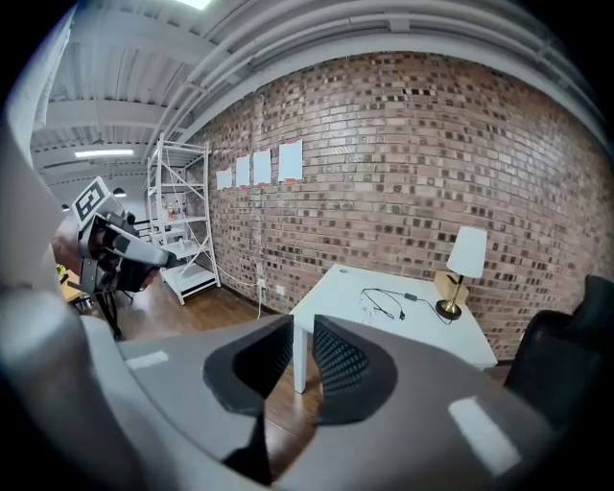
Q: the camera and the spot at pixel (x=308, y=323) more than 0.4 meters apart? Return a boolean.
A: true
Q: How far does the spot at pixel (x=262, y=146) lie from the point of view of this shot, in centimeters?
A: roughly 110 centimeters
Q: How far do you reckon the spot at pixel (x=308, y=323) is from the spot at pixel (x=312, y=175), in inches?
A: roughly 35 inches
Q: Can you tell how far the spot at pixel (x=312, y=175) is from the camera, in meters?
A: roughly 0.96 meters
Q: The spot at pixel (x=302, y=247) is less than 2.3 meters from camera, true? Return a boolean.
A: true
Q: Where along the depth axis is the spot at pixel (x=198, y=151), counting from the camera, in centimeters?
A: roughly 138 centimeters
